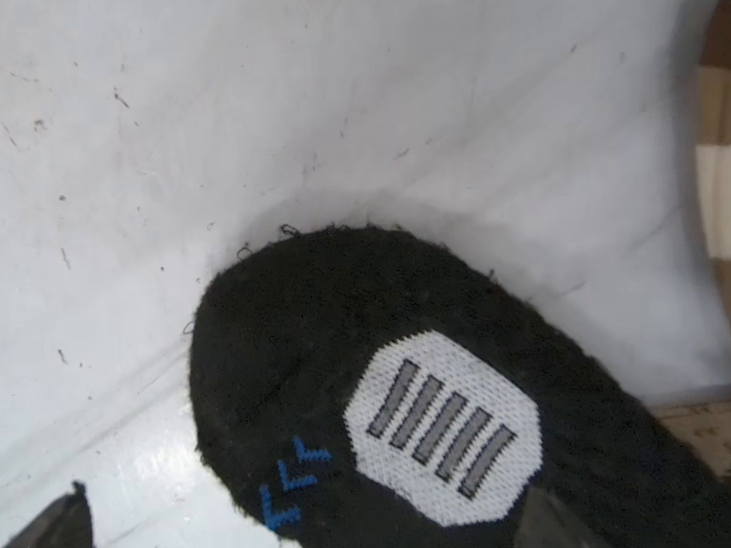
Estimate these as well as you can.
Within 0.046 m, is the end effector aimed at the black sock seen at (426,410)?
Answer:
Yes
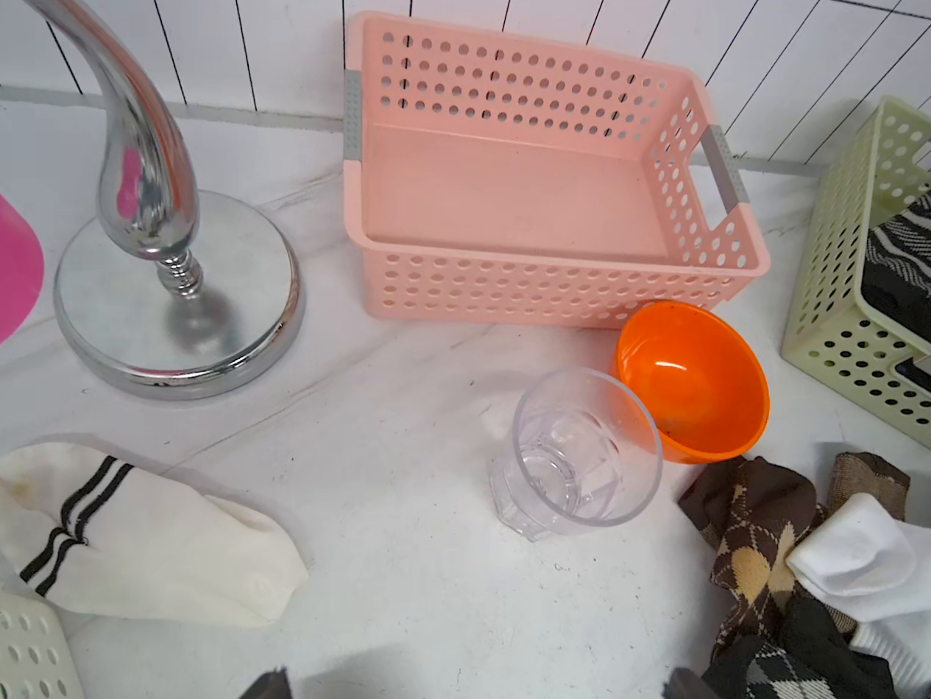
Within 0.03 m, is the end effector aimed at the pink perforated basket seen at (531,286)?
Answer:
No
